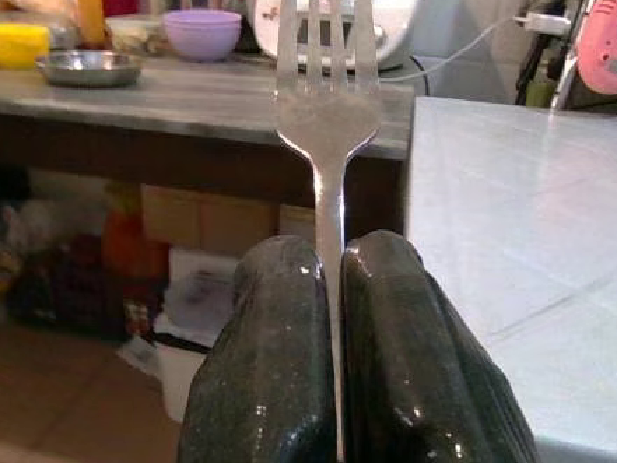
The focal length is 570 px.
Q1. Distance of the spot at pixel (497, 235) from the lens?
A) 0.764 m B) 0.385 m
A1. B

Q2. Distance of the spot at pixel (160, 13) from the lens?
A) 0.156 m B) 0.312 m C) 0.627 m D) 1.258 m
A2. D

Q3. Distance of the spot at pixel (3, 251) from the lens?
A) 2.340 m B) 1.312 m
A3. B

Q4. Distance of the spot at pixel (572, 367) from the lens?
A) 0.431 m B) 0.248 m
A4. B

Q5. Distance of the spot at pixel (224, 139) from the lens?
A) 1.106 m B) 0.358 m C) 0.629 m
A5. C

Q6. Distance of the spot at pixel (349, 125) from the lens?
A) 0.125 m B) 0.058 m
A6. A

